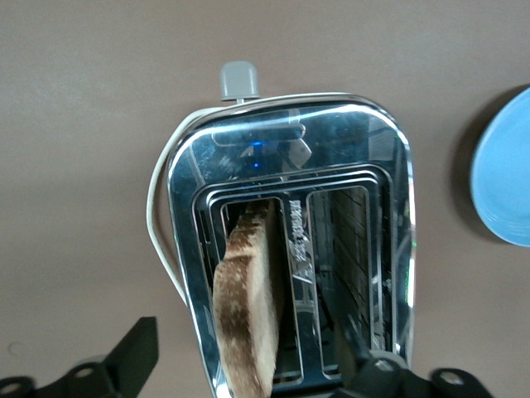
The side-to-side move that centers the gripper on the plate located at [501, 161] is twenty-eight centimetres to the right.
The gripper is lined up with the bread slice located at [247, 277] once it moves zero centimetres to the left and two centimetres up.
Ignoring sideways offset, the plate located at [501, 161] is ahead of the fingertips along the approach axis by twenty-two centimetres.
